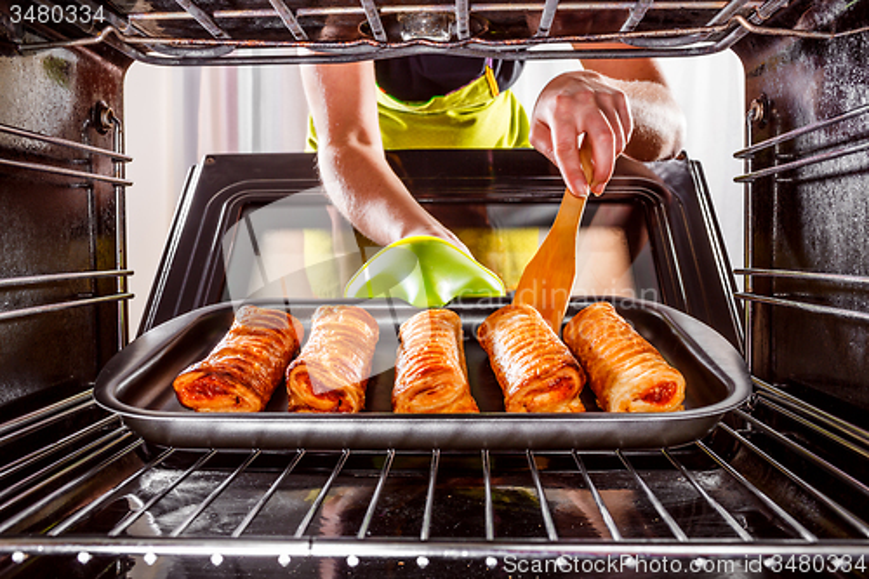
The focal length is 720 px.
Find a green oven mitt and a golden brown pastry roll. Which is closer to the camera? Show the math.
Green oven mitt: at (423, 273), depth ~ 62.4 cm
Golden brown pastry roll: at (242, 364), depth ~ 49.6 cm
Comparison: 49.6 < 62.4
Answer: golden brown pastry roll
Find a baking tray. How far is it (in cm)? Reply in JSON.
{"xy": [417, 433], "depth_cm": 40.4}
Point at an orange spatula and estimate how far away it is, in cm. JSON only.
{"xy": [555, 259], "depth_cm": 59.3}
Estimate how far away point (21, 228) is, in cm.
45.6
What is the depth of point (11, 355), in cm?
44.6
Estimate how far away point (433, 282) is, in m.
0.631
